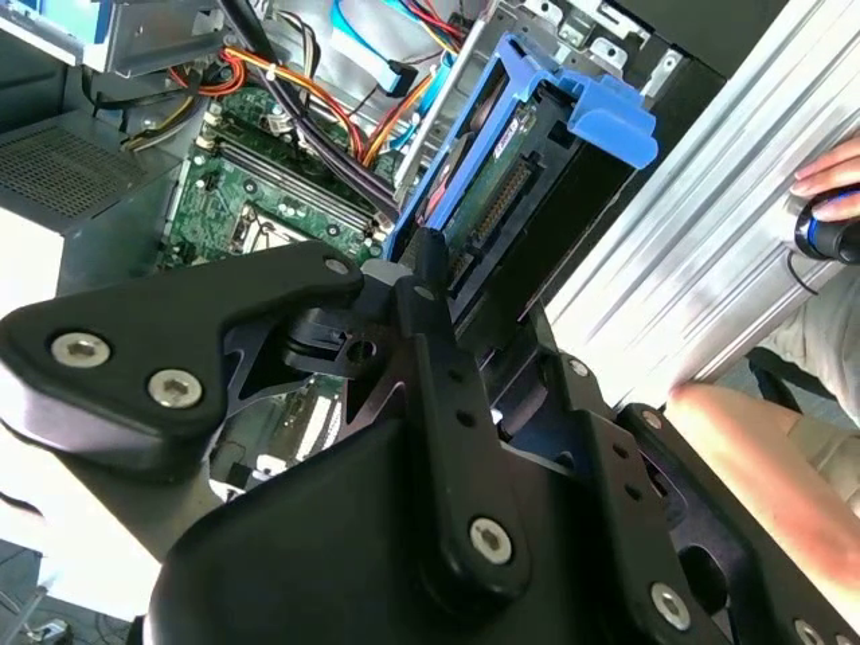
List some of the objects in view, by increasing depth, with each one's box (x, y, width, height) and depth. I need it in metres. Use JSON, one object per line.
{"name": "black cable", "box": [218, 0, 181, 223], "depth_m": 0.288}
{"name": "blue cable", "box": [390, 52, 64, 98], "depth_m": 0.323}
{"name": "black cable", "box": [82, 67, 103, 45], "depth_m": 0.401}
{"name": "green motherboard", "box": [160, 87, 224, 183], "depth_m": 0.428}

